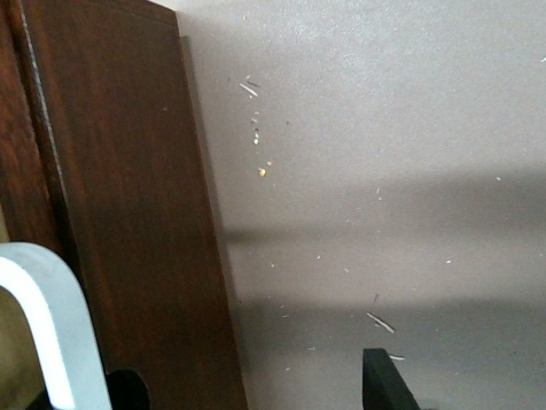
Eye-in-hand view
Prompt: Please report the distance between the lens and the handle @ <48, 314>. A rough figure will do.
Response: 11 cm.

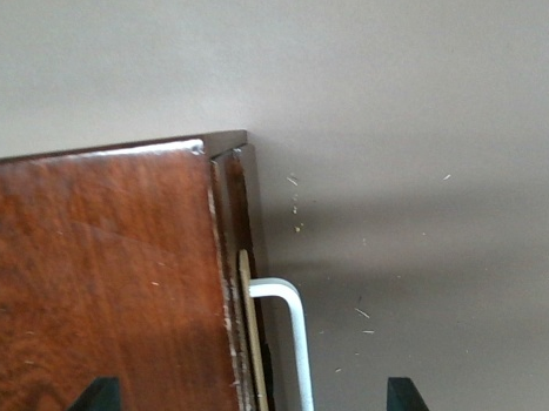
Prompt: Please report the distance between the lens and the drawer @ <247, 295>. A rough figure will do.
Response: 26 cm.

